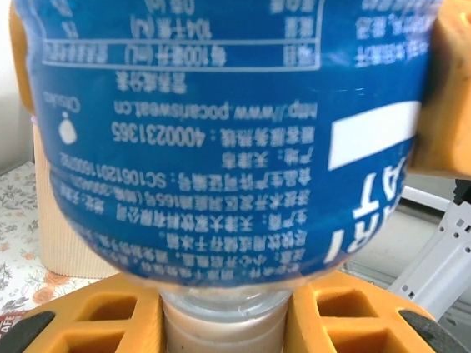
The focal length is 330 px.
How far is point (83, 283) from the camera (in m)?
0.535
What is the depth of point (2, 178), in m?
0.714
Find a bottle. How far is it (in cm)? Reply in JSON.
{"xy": [226, 99], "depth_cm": 4.4}
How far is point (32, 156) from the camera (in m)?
0.825
